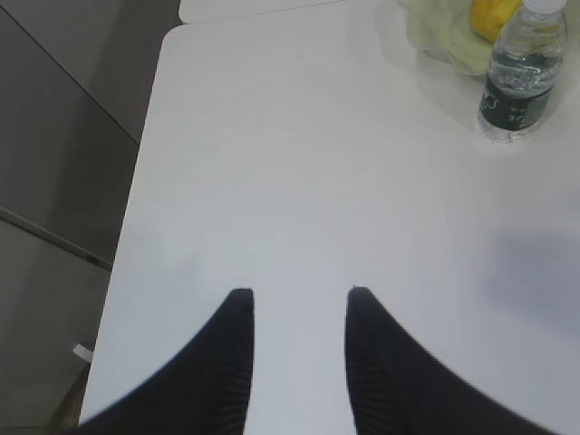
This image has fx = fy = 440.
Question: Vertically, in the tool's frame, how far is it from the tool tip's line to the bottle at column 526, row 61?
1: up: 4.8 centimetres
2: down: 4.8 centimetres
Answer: 1

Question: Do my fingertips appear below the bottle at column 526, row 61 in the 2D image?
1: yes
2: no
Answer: 1

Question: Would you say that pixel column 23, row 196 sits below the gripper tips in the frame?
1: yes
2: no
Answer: 2

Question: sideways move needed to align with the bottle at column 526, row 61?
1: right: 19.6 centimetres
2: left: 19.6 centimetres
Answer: 1

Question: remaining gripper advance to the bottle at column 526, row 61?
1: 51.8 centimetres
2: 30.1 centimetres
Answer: 2

